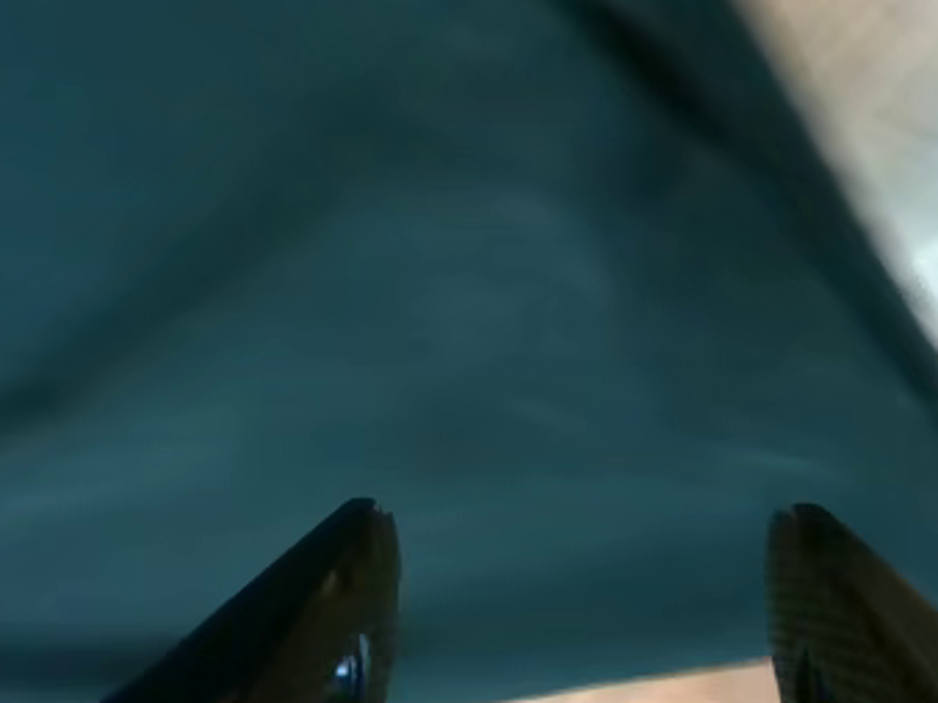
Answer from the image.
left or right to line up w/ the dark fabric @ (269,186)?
Left
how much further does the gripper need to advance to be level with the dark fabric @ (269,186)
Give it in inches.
2.8 in
